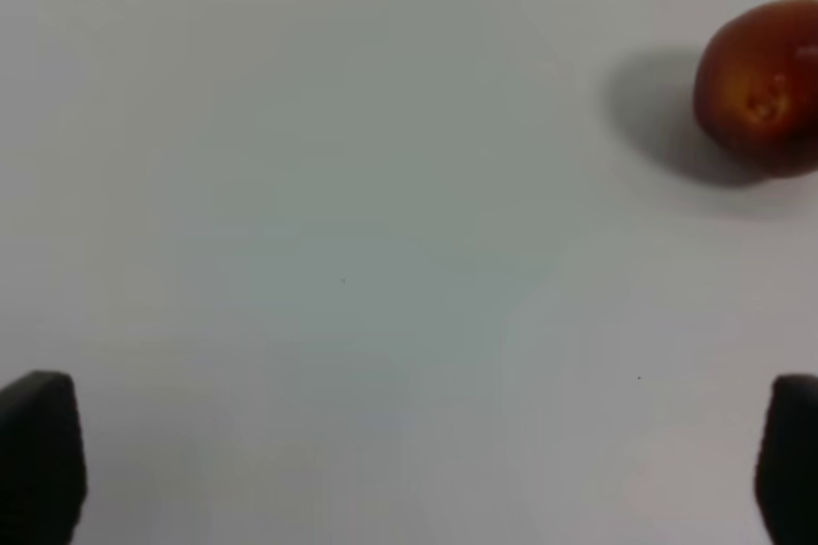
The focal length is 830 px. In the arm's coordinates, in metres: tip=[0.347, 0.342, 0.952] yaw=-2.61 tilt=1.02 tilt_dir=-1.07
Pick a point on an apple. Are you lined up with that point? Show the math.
Apple: at (765, 88)
Spot straight below the gripper: below the picture
Gap right in the picture ≈ 0.160 m
Gap up in the picture ≈ 0.199 m
Picture right, in the arm's axes = (cos(yaw), sin(yaw)) = (cos(-2.61), sin(-2.61)) = (-0.862, -0.507)
Picture up, in the arm's axes = (-sin(yaw), cos(yaw)) = (0.507, -0.862)
Move = gap right × picture right + gap up × picture up = 0.160 × (-0.862, -0.507) + 0.199 × (0.507, -0.862) = (-0.037, -0.253) m
New position = tip + move = (0.347, 0.342) + (-0.037, -0.253) = (0.310, 0.089) m
Distance to move = √((-0.037)² + (-0.253)²) = 0.256 m
Lined up (within 0.02 m)? 0.256 ≥ 0.02, so no
